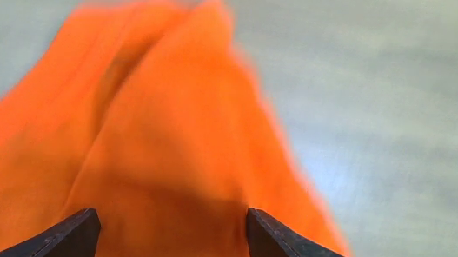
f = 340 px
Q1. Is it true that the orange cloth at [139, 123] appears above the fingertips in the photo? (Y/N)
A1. Y

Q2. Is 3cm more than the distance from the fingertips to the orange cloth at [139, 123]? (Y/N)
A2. N

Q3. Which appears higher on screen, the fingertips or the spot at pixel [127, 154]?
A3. the spot at pixel [127, 154]

